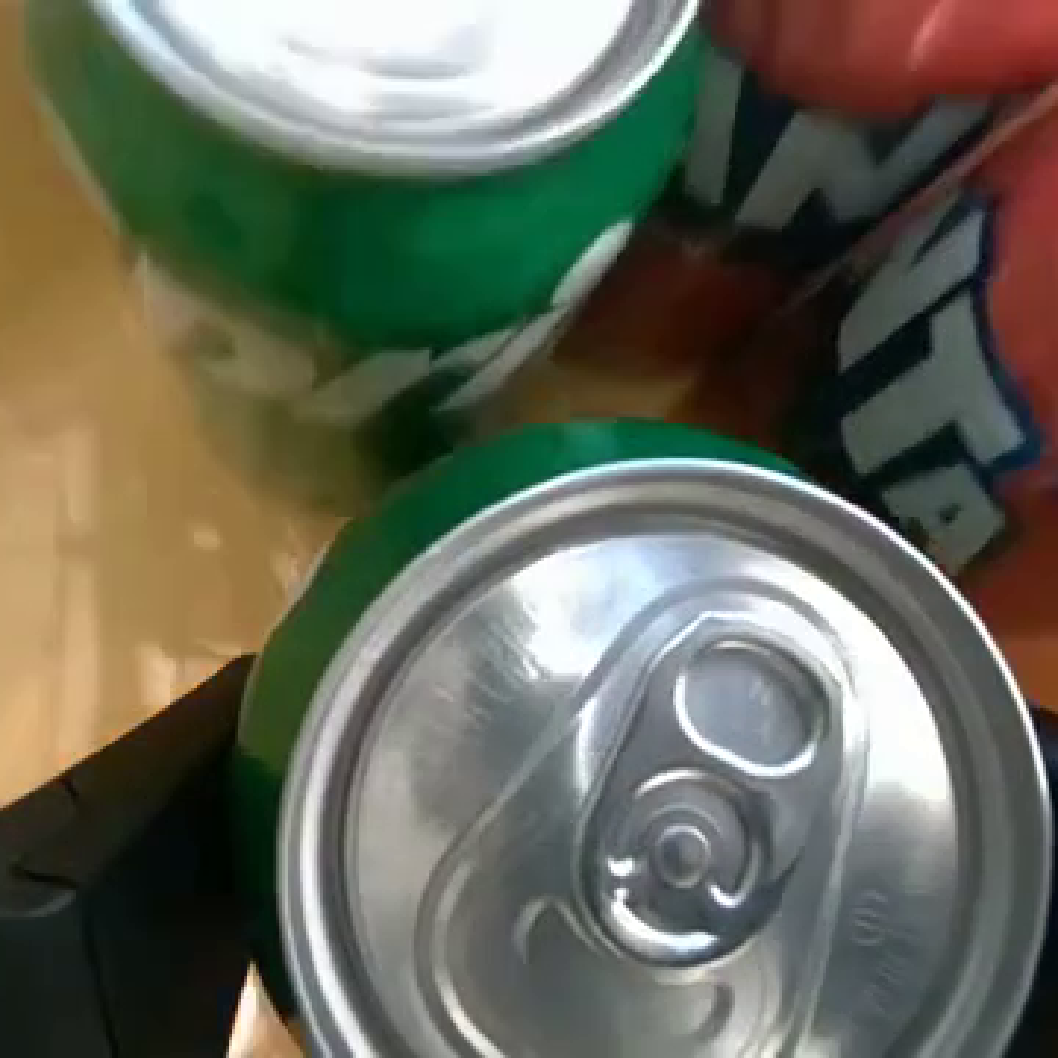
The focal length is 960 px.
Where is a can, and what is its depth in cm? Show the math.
Position in the image: (656, 783)
Endpoints: (242, 740), (1033, 740)
Apparent size = 1033 - 242 = 791 px
Real size ≈ 6.2 cm
Distance from the camera = focal length · real size / apparent size = 960 · 6.2 / 791 = 7.5 cm
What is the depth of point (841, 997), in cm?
7.2
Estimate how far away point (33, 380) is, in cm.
18.3
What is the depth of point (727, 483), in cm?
7.4
